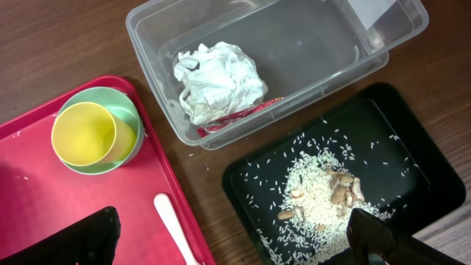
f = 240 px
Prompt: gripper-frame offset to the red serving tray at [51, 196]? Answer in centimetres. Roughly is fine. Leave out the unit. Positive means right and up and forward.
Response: [-27, -16, 20]

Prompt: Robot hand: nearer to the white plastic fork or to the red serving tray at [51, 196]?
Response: white plastic fork

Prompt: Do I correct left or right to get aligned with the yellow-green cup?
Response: left

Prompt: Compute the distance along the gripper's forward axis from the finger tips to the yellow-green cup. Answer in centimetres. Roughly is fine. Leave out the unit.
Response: 22

